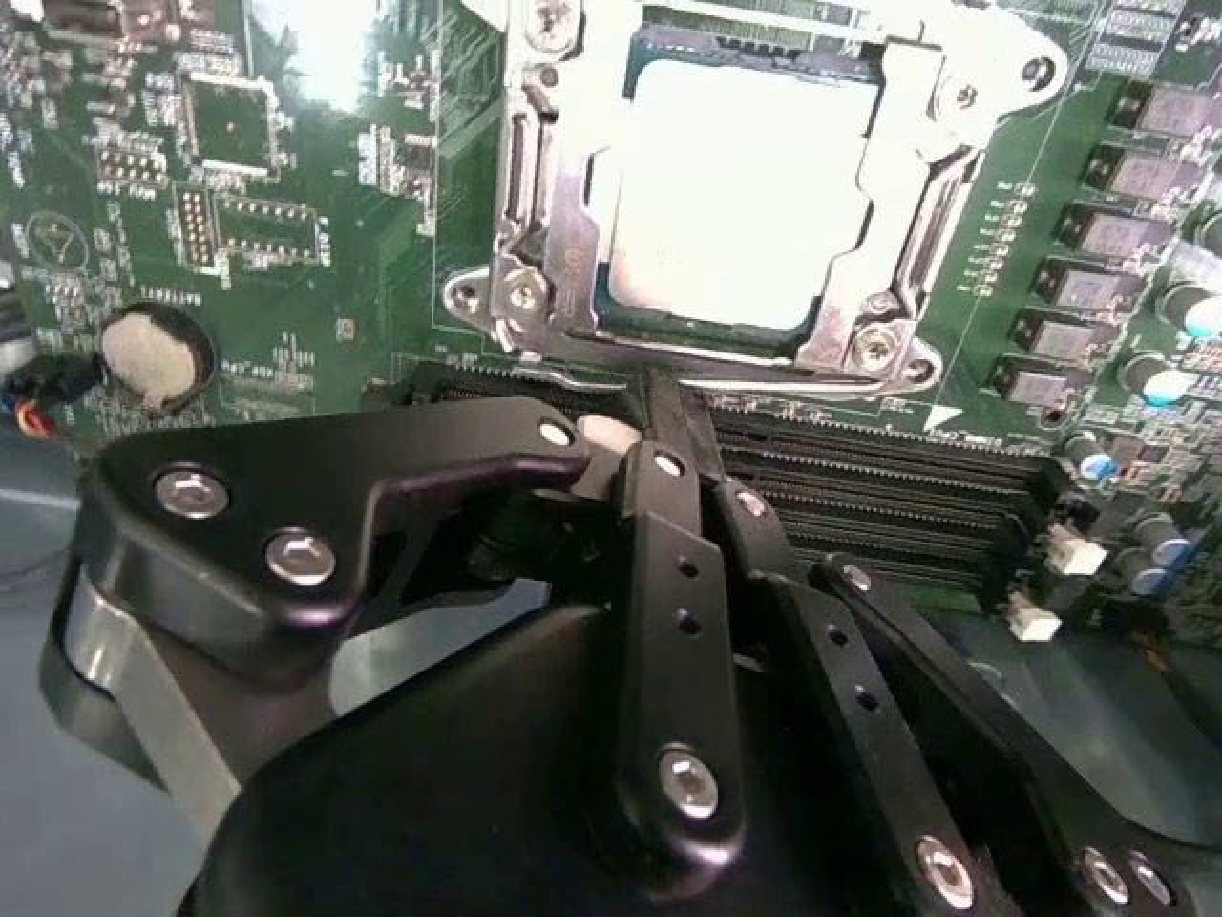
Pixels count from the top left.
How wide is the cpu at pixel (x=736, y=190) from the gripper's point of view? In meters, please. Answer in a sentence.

Side to side, the width of the cpu at pixel (x=736, y=190) is about 0.044 m.

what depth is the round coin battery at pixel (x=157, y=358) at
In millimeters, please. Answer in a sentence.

The range from the camera to the round coin battery at pixel (x=157, y=358) is 160 mm.

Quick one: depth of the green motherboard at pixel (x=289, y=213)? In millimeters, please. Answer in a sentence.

The distance from the camera to the green motherboard at pixel (x=289, y=213) is 148 mm.

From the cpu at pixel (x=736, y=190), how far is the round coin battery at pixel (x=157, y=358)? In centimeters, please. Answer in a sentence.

The vector from the cpu at pixel (x=736, y=190) to the round coin battery at pixel (x=157, y=358) has a length of 12.5 cm.

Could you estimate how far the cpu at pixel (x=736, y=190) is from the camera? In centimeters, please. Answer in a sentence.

In this image, the depth of the cpu at pixel (x=736, y=190) is roughly 13.3 cm.

